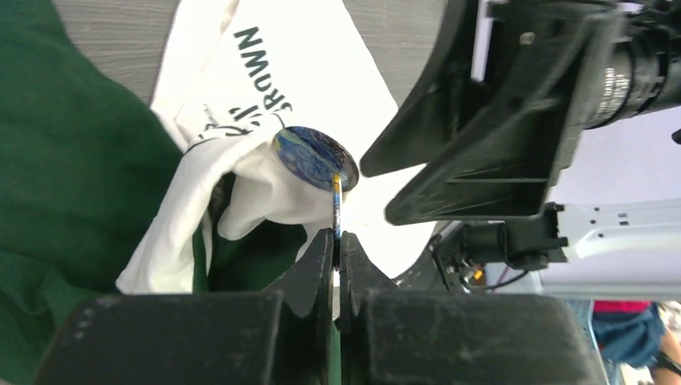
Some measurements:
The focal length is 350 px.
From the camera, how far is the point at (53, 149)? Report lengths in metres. Roughly 0.208 metres from the viewpoint.
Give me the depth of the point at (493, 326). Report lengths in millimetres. 32 millimetres from the camera.
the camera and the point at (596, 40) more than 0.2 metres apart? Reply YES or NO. NO
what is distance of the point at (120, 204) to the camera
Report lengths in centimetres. 22.6 centimetres or so.
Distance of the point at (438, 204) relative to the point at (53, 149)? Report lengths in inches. roughly 9.0 inches
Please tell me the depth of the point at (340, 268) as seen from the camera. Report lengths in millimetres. It's roughly 101 millimetres from the lens.
